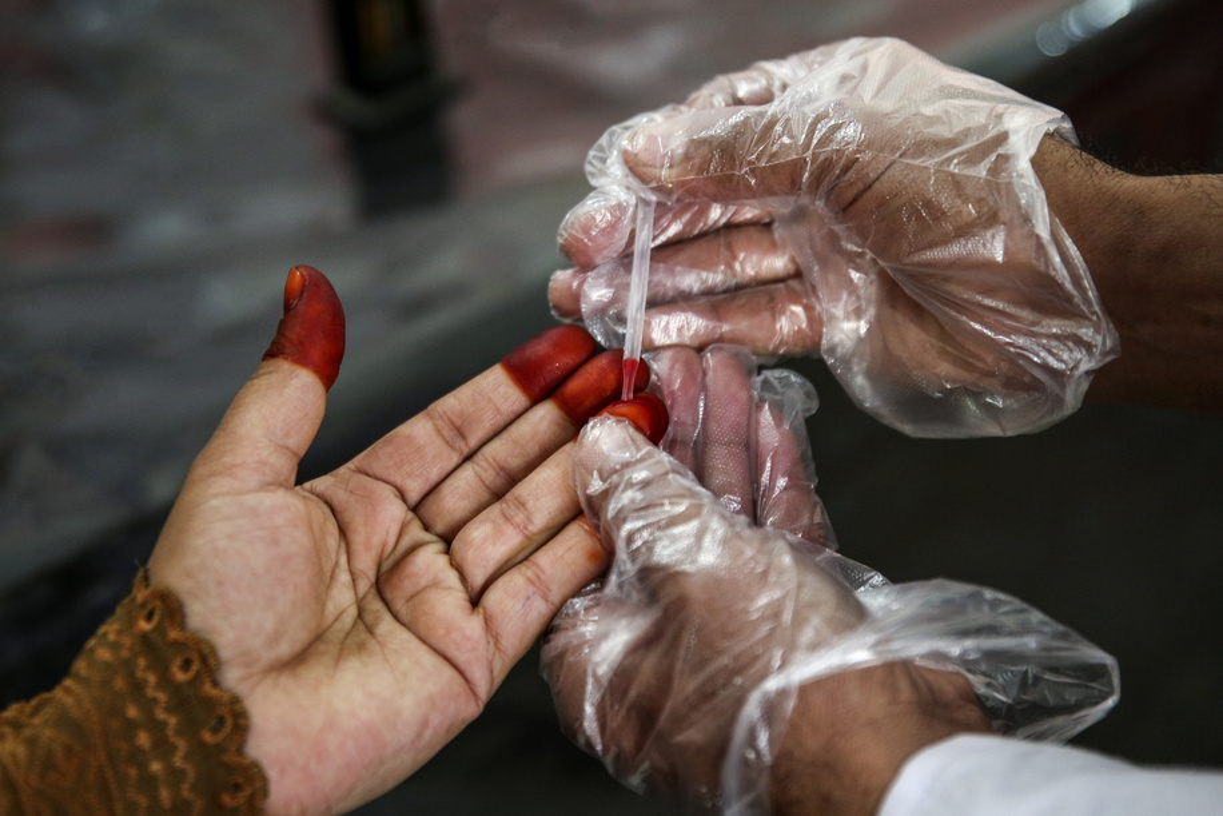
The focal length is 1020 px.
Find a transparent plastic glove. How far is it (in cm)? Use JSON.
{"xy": [855, 235], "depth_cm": 28.4}
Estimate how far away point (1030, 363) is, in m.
0.268
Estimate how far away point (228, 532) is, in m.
0.222
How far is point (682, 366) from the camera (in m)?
0.286
